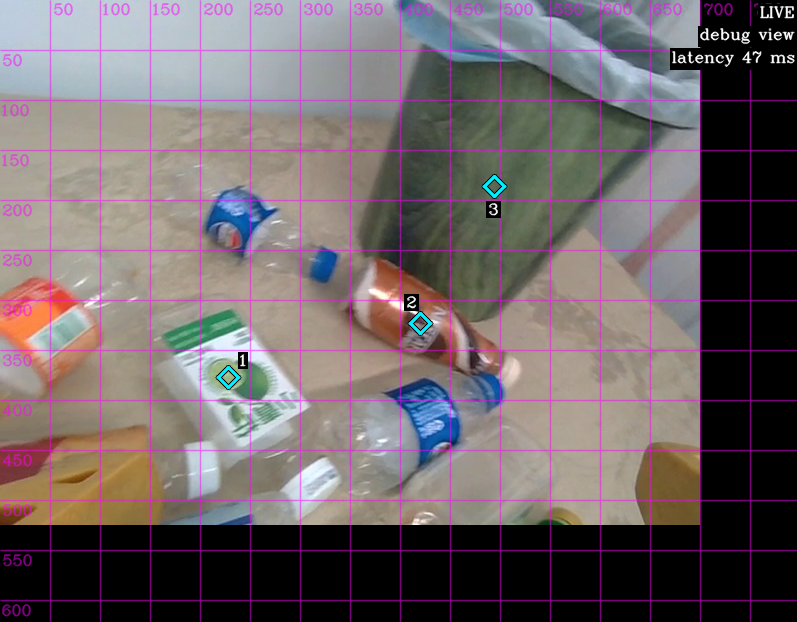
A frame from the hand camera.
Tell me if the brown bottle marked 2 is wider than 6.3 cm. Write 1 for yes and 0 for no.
0
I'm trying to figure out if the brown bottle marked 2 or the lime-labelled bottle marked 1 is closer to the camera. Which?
lime-labelled bottle
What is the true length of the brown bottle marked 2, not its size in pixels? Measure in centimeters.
16.2
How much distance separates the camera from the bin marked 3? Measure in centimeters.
36.2
